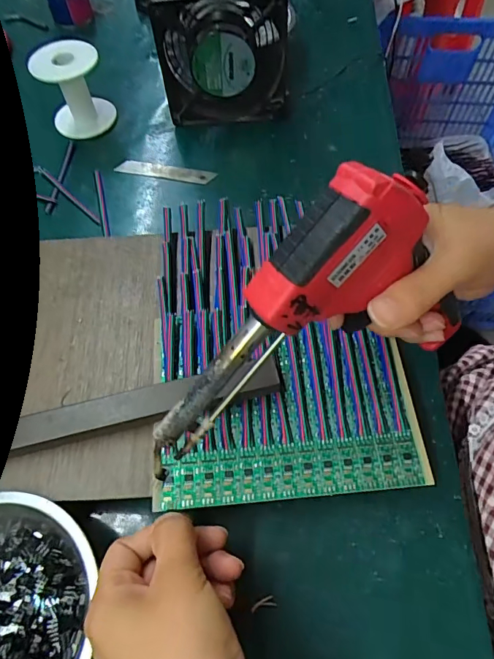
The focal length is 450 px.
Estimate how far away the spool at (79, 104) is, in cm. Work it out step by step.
Edge pixels: (55, 41), (92, 138)
Physical size ~ 10.8 cm
Apparent size = sqrt((92 - 55)**2 + (138 - 41)**2) = 104 px
Depth = focal length * physical size / apparent size = 450 * 10.8 / 104 = 46.7 cm
